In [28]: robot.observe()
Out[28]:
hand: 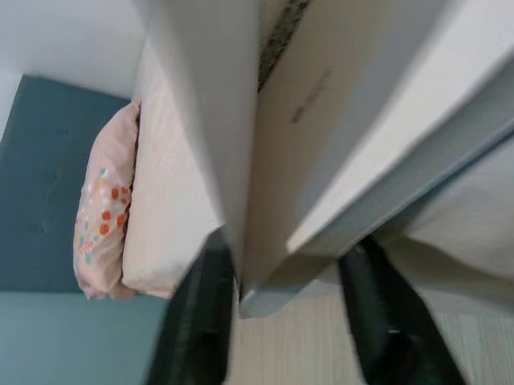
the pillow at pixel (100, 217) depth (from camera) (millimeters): 981
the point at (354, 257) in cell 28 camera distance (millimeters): 82
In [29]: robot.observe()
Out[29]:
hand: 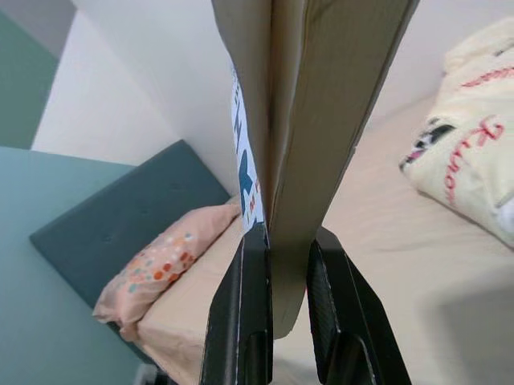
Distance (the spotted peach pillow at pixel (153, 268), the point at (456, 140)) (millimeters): 1036
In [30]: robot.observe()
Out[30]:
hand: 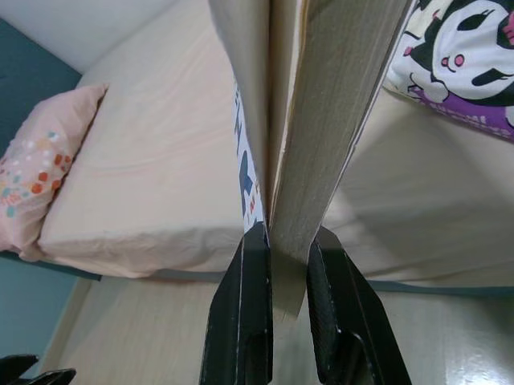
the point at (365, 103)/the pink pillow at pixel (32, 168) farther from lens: pink pillow at pixel (32, 168)
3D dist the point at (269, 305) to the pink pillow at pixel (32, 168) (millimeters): 1216
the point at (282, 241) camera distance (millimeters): 84
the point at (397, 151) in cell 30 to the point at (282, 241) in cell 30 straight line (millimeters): 342
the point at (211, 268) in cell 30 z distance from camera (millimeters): 662
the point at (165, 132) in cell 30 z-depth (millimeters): 791
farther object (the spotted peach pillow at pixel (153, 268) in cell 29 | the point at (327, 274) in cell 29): spotted peach pillow at pixel (153, 268) in cell 29
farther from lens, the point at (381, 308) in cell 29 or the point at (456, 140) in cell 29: point at (456, 140) in cell 29
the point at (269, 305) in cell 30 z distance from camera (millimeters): 68
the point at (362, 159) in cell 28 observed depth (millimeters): 70
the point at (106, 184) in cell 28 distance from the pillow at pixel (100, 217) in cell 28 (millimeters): 107
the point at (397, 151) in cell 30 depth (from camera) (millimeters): 382
